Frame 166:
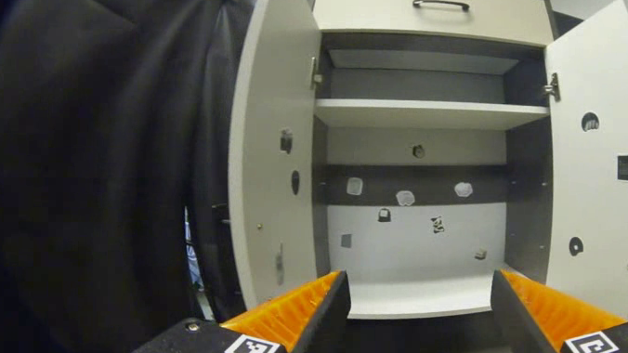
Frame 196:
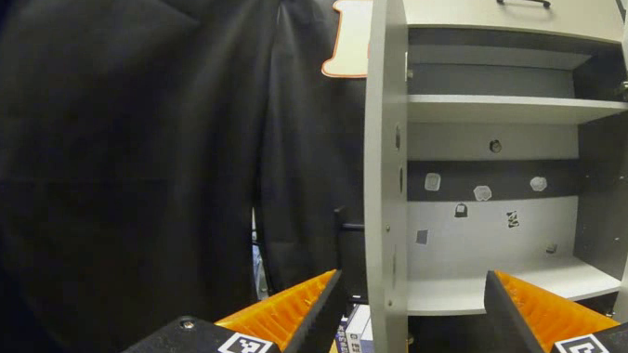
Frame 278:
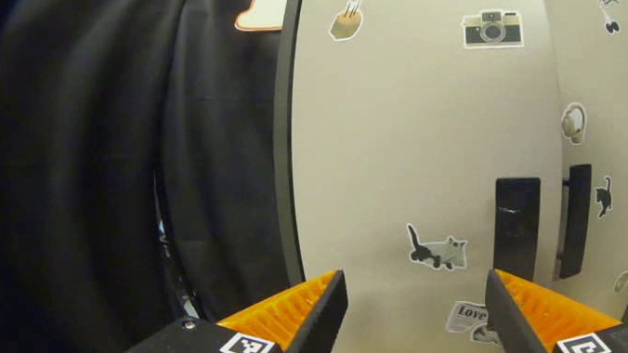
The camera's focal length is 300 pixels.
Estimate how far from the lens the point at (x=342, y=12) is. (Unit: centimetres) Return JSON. {"value_cm": 25.9}
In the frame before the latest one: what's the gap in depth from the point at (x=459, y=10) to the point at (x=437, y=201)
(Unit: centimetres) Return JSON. {"value_cm": 27.8}
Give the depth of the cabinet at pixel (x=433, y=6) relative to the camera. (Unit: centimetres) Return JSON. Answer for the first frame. {"value_cm": 45.0}
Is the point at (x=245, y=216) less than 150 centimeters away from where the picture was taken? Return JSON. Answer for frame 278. {"value": true}
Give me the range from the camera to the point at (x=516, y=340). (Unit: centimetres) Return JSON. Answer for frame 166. {"value_cm": 8.0}
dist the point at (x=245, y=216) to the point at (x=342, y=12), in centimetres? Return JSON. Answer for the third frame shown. {"value_cm": 57.1}
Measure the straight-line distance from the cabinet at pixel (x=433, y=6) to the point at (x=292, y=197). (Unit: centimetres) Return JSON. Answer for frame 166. {"value_cm": 47.0}
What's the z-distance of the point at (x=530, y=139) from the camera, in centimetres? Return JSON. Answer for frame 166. {"value_cm": 52.9}
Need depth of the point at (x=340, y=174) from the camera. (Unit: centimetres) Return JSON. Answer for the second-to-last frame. {"value_cm": 86.8}
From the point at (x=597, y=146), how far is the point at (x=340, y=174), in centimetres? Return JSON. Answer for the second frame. {"value_cm": 70.7}
